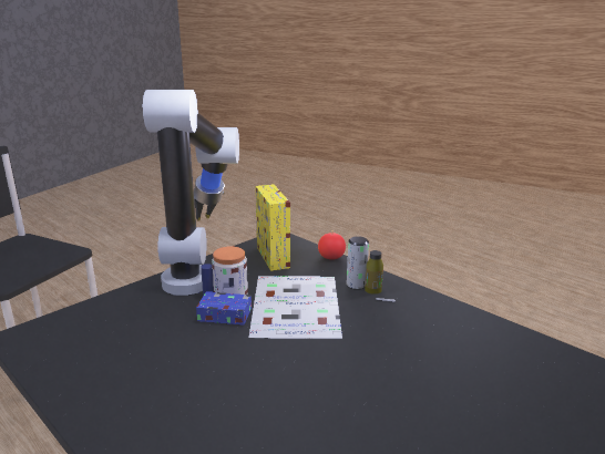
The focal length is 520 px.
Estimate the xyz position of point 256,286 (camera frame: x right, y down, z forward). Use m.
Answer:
(-0.122, 0.158, 1.386)

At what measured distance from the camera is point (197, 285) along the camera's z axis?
4.382ft

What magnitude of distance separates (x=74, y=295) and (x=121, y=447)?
204.0cm

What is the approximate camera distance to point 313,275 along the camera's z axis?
1448mm

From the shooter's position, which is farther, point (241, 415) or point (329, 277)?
point (329, 277)

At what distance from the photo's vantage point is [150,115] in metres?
1.171

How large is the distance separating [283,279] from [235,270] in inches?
7.96

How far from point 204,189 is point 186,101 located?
0.369 m

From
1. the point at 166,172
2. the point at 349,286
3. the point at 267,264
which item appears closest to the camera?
the point at 166,172

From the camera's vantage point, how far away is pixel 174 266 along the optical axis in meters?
1.334

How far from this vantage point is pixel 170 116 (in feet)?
3.849

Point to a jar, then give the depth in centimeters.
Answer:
(229, 270), 125.1 centimeters

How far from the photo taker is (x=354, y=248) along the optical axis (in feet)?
4.357

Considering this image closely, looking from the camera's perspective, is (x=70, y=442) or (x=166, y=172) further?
(x=166, y=172)

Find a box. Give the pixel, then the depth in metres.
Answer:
[273,226], 1.420 metres

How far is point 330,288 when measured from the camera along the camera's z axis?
137.8cm

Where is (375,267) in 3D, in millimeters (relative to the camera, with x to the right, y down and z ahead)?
(185, 103, 1324)

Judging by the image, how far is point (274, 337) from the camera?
116.7cm

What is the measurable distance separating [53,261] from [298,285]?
1152mm
